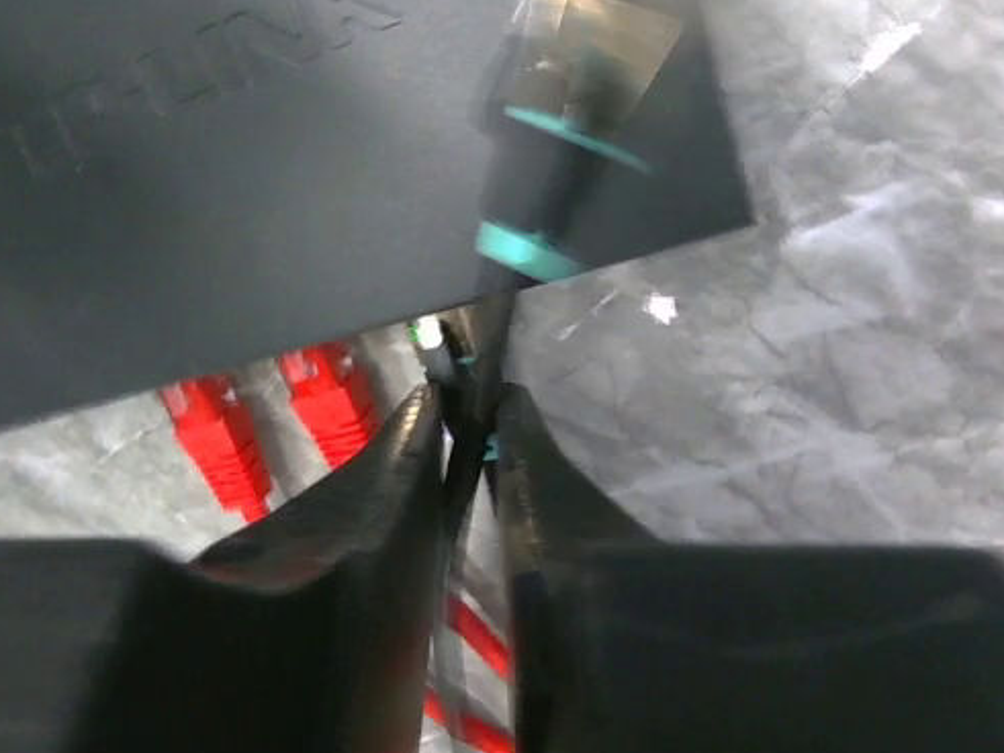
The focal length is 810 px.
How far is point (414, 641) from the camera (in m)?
0.097
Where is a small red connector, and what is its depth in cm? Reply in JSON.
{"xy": [211, 420], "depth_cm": 16.5}
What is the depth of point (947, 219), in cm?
13.3
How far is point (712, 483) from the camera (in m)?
0.160
